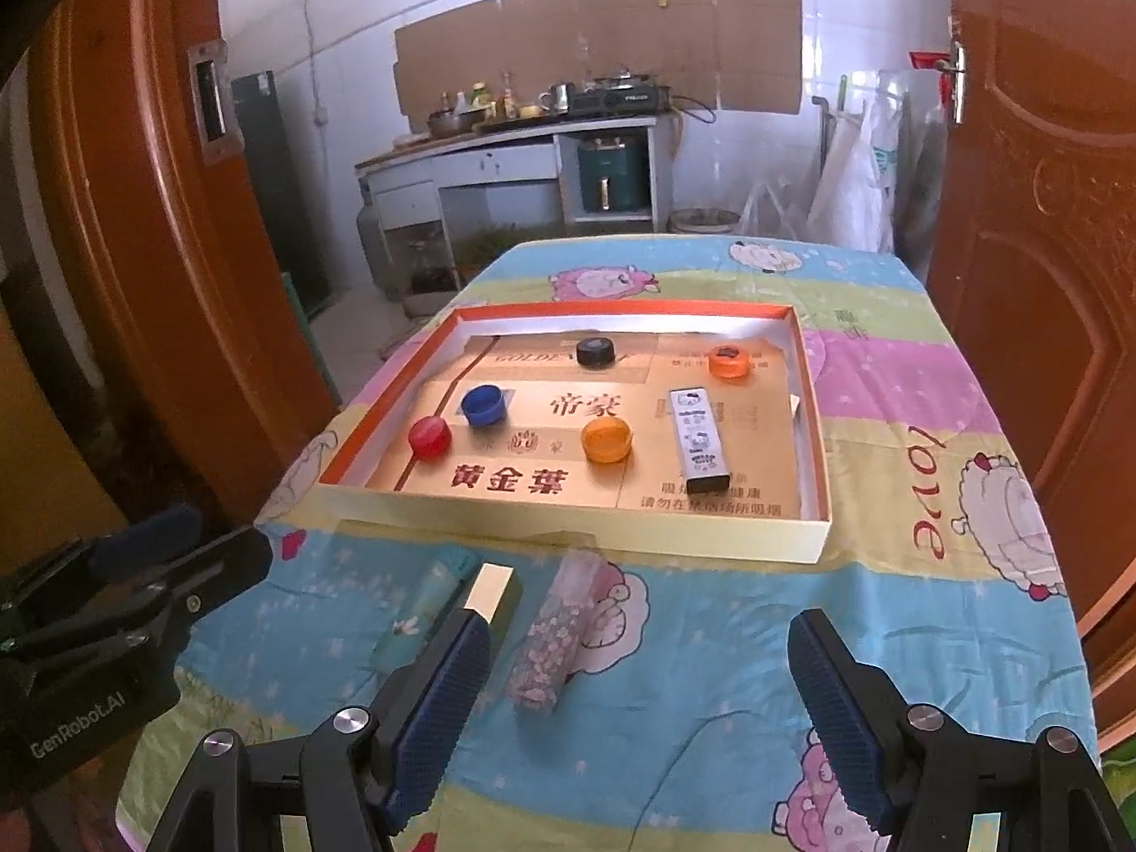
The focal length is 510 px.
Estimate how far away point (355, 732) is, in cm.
6.6
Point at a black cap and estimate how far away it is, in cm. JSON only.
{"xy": [595, 352], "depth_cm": 37.4}
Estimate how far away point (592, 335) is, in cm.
41.9
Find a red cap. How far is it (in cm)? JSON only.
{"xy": [431, 437], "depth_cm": 31.9}
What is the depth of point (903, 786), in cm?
6.1
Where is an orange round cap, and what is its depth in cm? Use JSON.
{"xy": [609, 441], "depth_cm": 30.5}
